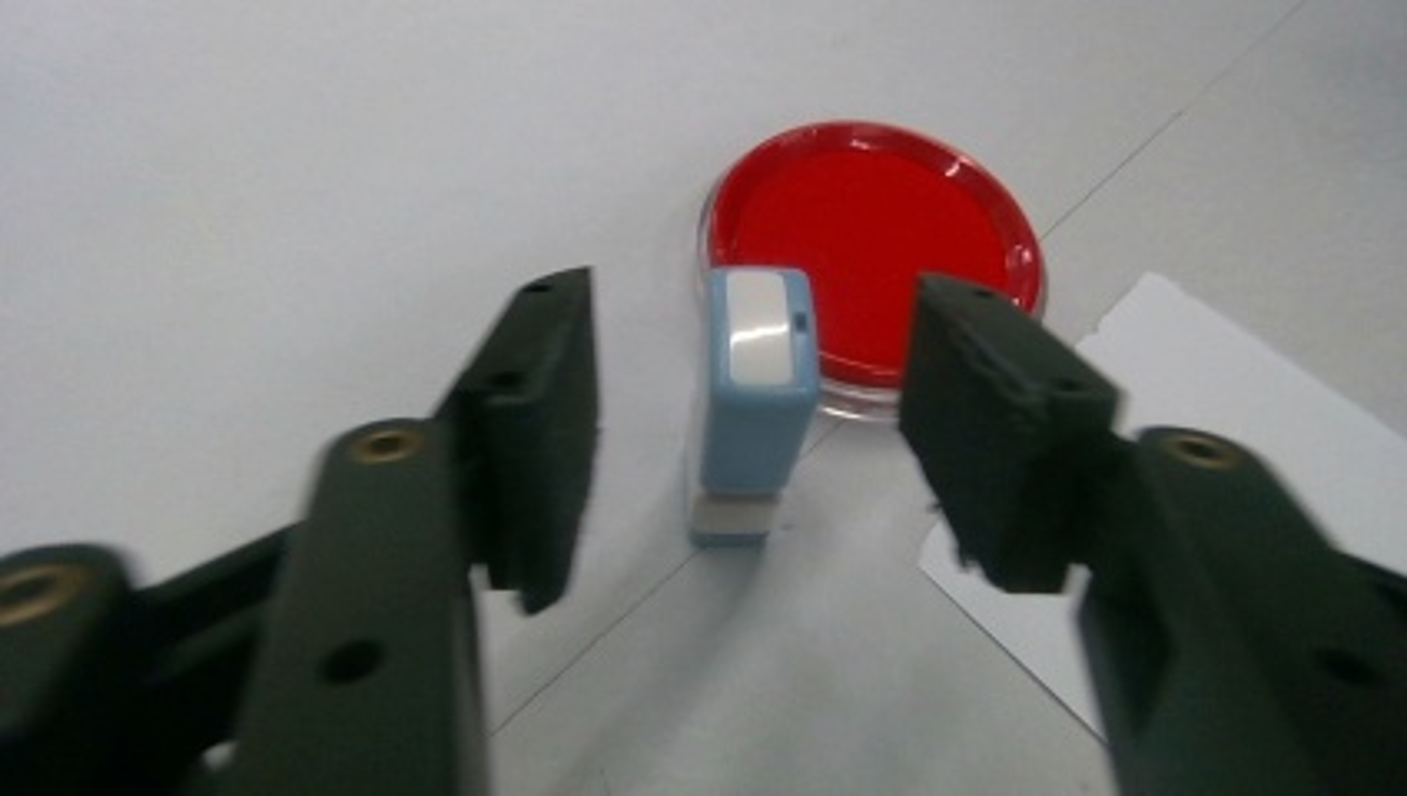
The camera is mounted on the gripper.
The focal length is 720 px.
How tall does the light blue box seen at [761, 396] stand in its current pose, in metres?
0.047 m

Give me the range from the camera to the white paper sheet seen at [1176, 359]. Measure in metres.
0.168 m

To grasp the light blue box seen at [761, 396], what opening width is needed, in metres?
0.016 m

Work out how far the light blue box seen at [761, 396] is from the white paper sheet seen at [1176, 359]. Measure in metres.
0.123 m

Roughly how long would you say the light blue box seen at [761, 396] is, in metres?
0.037 m

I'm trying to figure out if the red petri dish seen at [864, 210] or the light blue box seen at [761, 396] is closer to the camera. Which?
the light blue box

